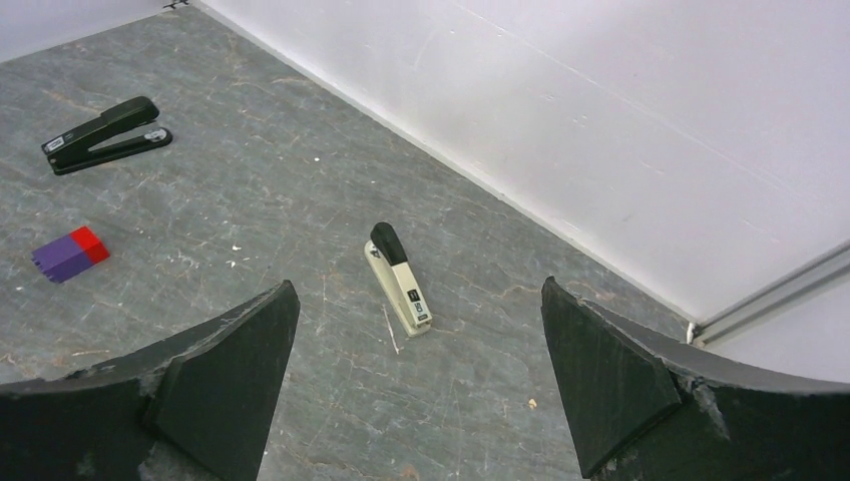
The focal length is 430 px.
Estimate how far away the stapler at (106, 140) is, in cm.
56.1
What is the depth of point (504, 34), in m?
0.600
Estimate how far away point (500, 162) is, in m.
0.730
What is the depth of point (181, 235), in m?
0.564
